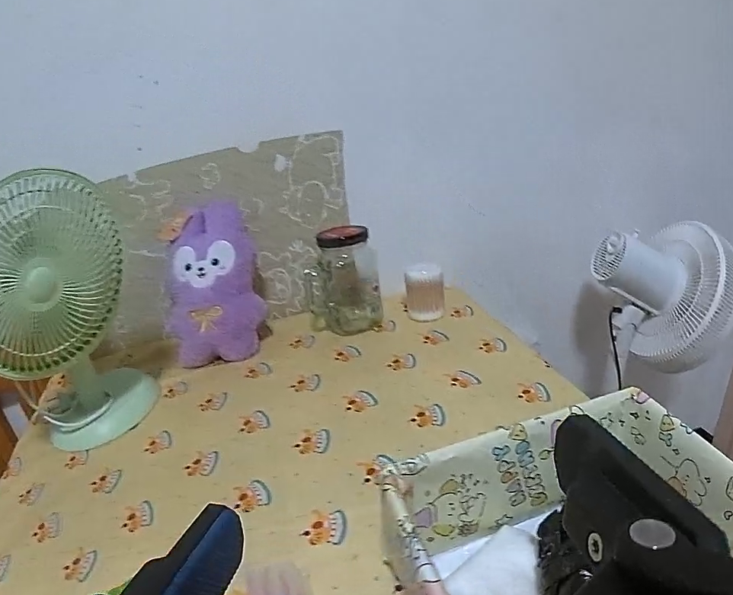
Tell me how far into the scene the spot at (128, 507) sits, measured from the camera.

About 38.2 centimetres.

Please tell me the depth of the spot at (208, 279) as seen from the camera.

About 61.4 centimetres.

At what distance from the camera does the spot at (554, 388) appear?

About 47.5 centimetres.

